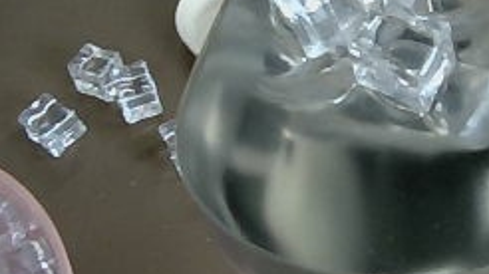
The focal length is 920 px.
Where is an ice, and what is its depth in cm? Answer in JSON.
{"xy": [48, 120], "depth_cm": 48.3}
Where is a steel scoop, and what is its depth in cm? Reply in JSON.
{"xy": [388, 227], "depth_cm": 15.2}
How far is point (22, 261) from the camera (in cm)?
37.1
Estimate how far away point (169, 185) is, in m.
0.46
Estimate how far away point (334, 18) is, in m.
0.19
